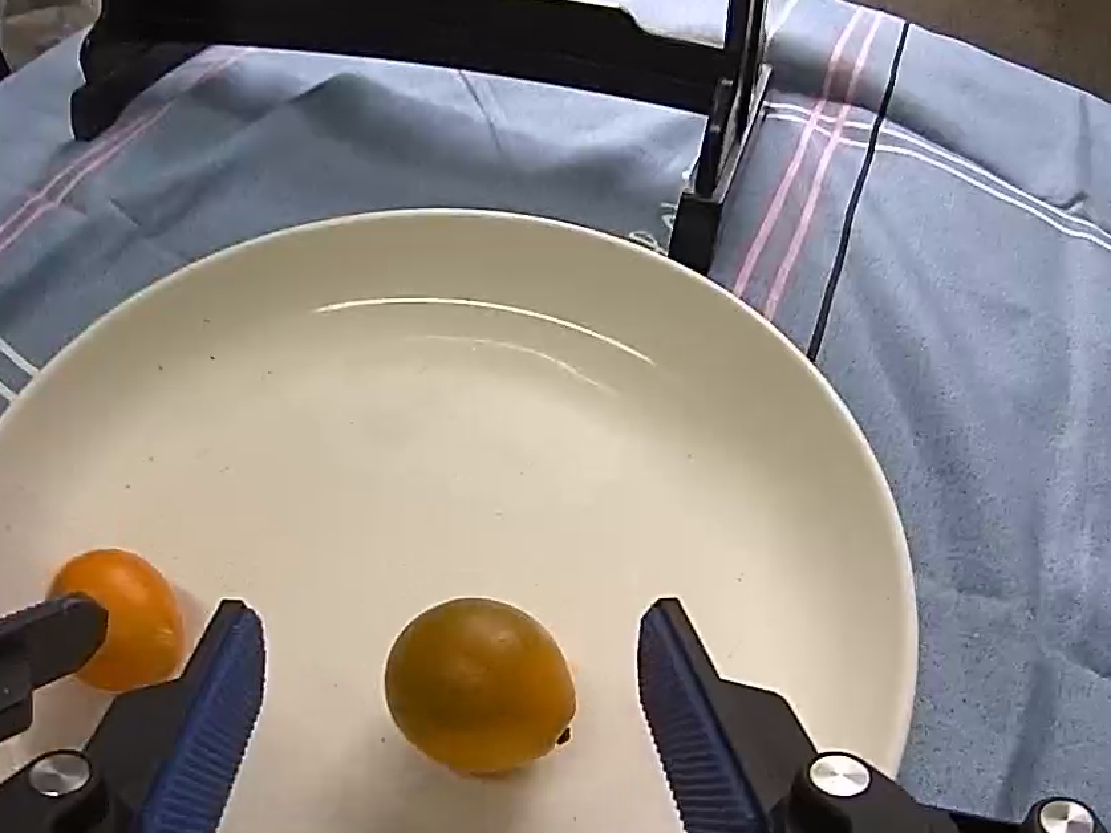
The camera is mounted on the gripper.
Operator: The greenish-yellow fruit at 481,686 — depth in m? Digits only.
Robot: 0.158
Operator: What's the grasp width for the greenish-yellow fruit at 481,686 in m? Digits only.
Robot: 0.038
